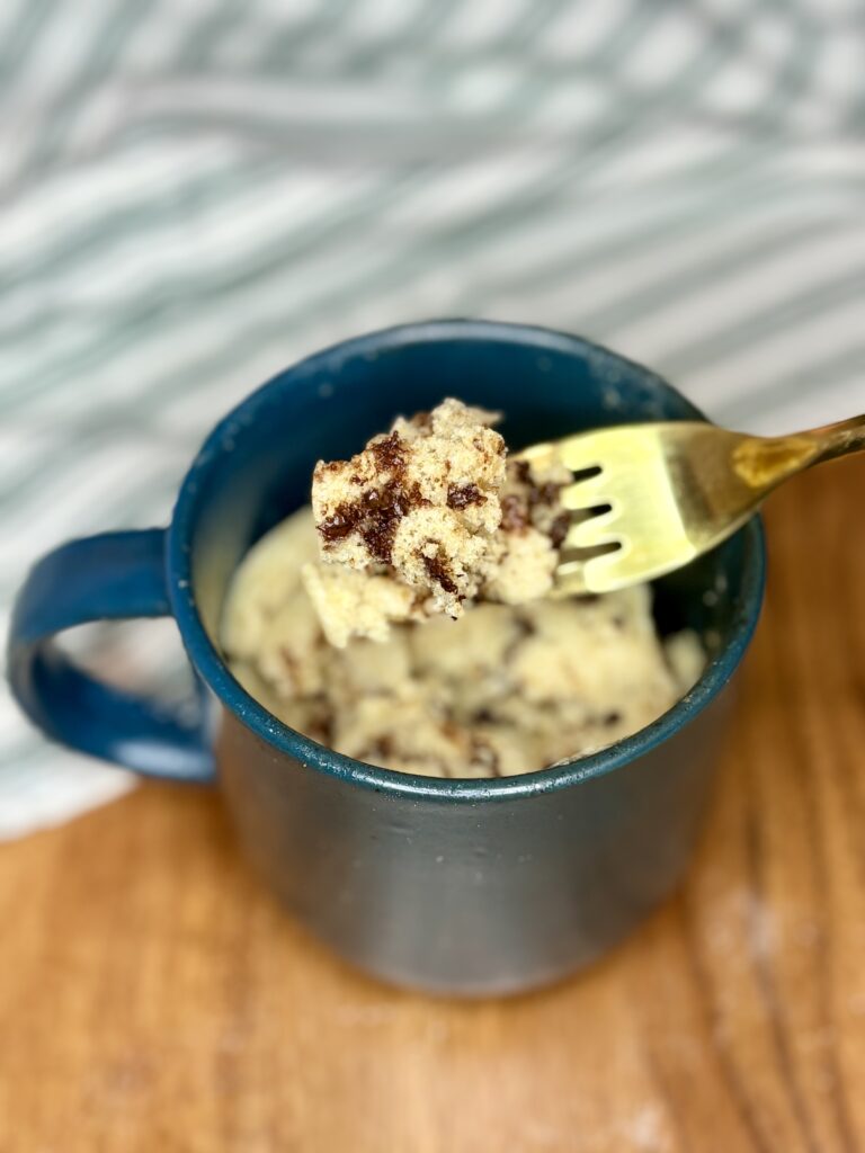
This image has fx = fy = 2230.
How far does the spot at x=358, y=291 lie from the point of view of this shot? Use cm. 45 centimeters
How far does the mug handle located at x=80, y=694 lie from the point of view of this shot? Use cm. 38 centimeters
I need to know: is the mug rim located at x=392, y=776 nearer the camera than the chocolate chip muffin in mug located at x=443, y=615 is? yes
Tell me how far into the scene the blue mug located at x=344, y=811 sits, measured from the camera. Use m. 0.33 meters
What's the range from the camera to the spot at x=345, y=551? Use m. 0.32 meters
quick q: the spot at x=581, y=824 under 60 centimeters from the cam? yes
